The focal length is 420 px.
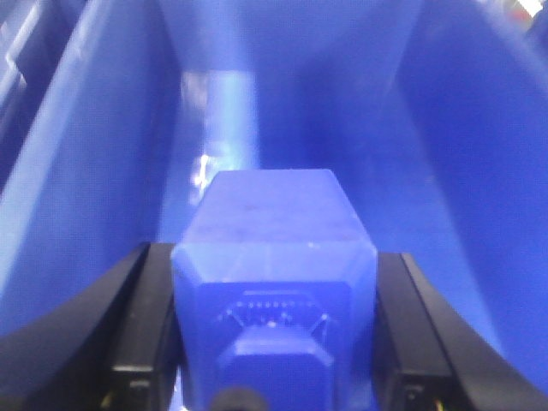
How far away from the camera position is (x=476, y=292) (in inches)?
14.69

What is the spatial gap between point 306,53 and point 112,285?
49.5cm

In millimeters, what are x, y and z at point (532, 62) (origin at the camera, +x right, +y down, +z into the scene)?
(200, -93, 319)

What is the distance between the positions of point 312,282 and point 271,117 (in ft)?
1.46

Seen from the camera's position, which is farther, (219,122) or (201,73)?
(201,73)

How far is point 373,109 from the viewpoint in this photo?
1.727 feet

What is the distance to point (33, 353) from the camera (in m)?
0.07

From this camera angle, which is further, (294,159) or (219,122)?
(219,122)

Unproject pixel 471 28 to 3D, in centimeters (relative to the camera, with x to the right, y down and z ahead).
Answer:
(19.1, -14.6, 39.5)

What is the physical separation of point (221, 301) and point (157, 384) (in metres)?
0.02

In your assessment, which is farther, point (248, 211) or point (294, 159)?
point (294, 159)

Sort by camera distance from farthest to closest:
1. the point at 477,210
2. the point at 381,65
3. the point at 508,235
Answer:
the point at 381,65 > the point at 477,210 > the point at 508,235

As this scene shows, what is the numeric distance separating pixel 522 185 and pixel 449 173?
4.16 inches

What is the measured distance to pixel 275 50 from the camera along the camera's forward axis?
0.54 meters

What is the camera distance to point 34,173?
0.23 m

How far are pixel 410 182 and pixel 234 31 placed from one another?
275 millimetres

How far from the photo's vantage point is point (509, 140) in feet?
1.11

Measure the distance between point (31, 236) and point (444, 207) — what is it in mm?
368

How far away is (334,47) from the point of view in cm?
53.6

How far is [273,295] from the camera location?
0.260ft

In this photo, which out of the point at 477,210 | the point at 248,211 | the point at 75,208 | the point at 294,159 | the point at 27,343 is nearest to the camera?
the point at 27,343

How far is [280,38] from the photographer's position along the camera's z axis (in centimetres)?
52.6

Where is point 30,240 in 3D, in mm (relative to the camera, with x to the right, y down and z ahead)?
(-116, 27, 213)
